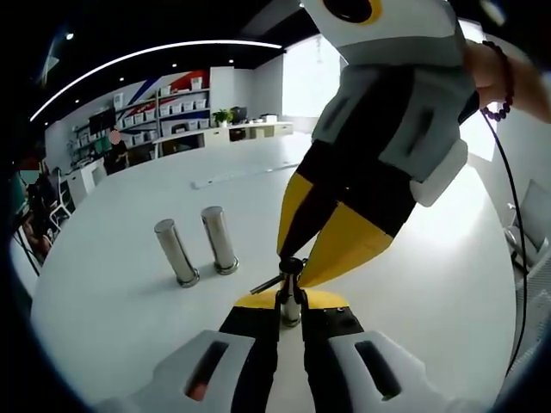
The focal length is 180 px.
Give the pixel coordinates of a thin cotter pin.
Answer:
(267,282)

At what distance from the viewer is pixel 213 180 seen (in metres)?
0.401

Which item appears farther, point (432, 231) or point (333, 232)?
point (432, 231)

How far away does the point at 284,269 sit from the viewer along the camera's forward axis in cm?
9.7

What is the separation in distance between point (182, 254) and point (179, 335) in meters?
0.072

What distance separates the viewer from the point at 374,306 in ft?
0.430

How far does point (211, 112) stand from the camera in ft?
14.309

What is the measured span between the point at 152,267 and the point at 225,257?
0.100 metres

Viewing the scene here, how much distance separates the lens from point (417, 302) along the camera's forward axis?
0.410 ft

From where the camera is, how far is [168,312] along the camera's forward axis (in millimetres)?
118

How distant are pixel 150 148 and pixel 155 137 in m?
0.332

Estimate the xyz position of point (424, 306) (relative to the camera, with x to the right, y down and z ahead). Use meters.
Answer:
(0.131, 0.093, 0.119)

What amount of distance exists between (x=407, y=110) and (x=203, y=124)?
5.449 m

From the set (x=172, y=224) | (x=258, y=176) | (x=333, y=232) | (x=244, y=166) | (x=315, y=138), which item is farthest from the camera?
(x=244, y=166)

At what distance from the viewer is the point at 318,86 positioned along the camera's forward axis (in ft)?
9.662

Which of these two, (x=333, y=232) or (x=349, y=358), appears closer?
(x=349, y=358)

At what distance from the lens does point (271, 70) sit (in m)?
3.887

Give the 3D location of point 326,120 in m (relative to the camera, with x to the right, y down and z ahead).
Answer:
(0.023, -0.051, 0.094)
